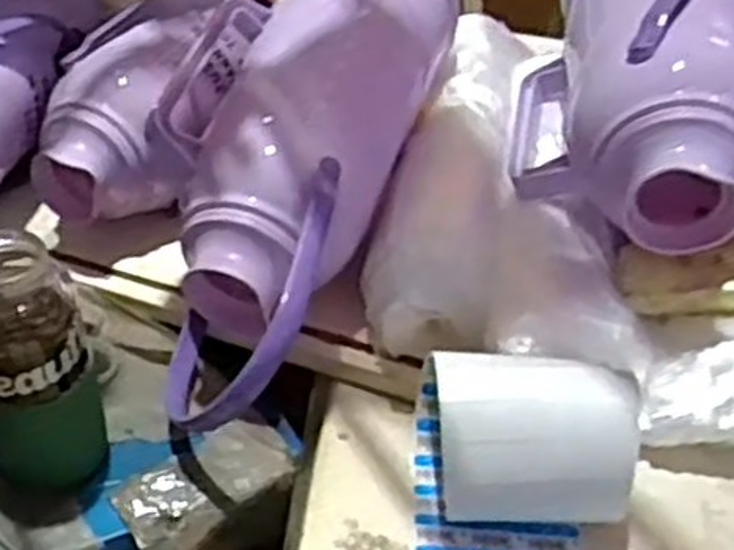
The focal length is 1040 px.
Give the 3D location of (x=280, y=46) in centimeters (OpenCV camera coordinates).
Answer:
(-7.1, -18.0, 84.7)

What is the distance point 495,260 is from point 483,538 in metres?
0.218

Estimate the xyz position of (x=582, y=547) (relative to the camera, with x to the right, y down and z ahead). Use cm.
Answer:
(14.0, 18.2, 71.5)

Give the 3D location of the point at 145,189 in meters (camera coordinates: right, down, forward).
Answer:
(-0.193, -0.075, 0.900)

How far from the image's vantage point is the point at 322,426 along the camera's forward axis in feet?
2.554

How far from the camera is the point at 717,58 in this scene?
2.935 feet

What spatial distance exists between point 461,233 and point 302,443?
206 mm

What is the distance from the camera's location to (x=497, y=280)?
80.5 cm

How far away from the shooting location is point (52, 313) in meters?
0.662

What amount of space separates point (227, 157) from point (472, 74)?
12.52 inches

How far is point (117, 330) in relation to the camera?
2.829ft

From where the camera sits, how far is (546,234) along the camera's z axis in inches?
33.68

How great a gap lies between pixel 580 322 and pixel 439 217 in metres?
0.142

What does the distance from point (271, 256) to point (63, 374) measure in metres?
0.176

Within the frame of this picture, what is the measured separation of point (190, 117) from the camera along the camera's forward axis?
2.970 feet

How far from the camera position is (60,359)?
0.666 m

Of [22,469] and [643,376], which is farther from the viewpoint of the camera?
[643,376]

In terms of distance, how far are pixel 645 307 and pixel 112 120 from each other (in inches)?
17.90

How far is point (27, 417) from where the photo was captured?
71.5 cm
